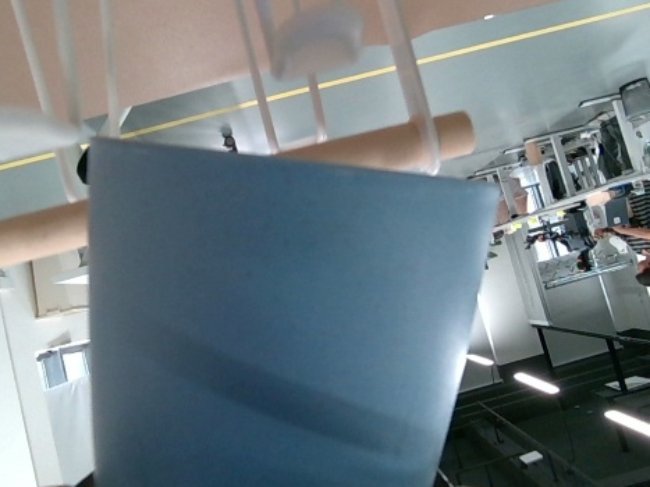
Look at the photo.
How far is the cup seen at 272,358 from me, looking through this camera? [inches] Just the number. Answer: 3.1
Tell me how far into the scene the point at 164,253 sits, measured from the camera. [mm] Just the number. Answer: 77
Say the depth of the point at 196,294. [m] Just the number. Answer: 0.077
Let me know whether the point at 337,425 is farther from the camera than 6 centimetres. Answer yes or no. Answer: yes
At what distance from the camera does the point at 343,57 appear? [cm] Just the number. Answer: 25.3
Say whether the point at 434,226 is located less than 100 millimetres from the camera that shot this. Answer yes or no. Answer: yes
